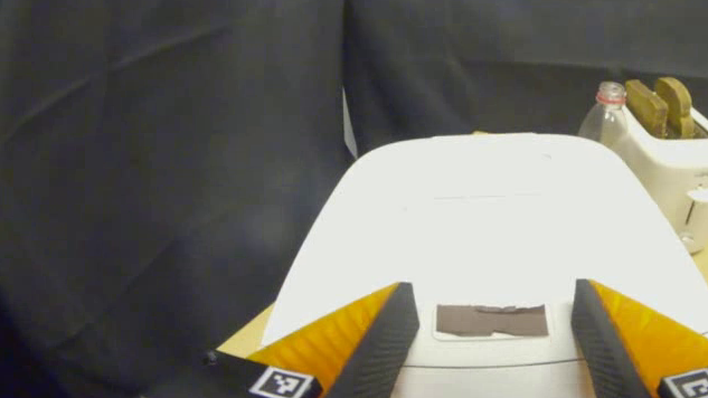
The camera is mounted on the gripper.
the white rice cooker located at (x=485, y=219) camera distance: 22 centimetres
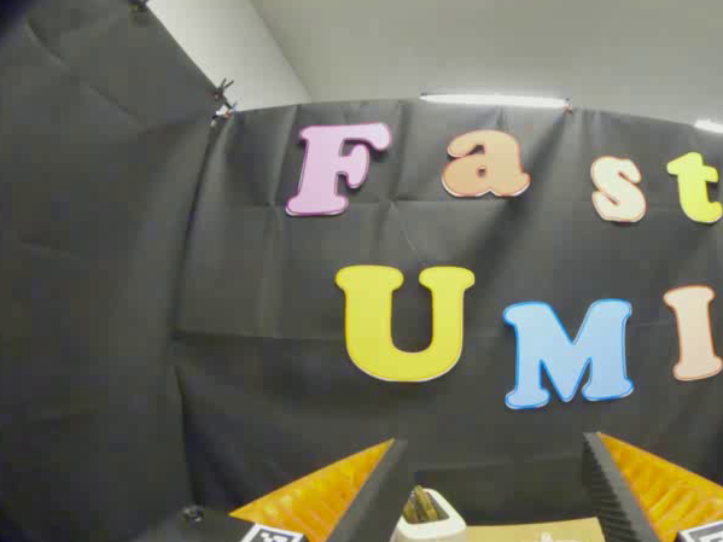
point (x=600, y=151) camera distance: 93 centimetres
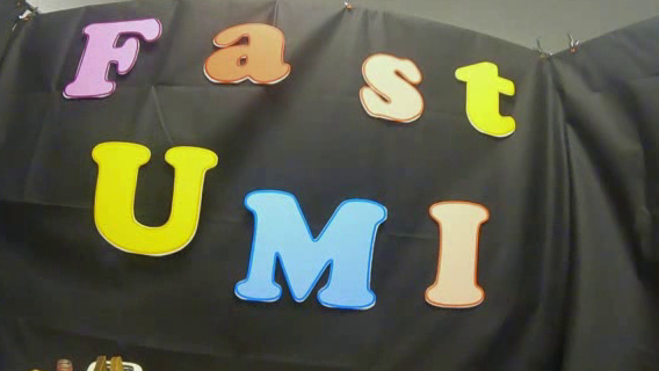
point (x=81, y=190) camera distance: 79 centimetres
